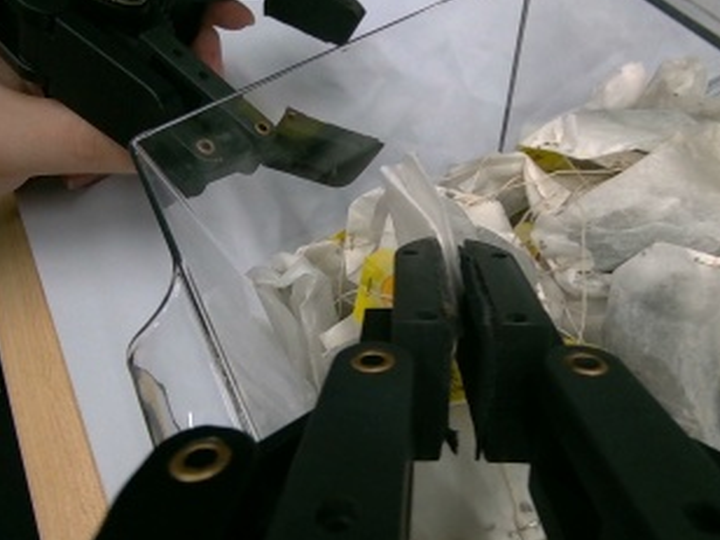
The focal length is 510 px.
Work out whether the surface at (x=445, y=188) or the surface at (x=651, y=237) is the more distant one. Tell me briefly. Farther: the surface at (x=445, y=188)
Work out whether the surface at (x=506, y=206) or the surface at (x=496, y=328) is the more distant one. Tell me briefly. Farther: the surface at (x=506, y=206)
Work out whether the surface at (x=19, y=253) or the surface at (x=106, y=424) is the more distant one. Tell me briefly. Farther: the surface at (x=19, y=253)
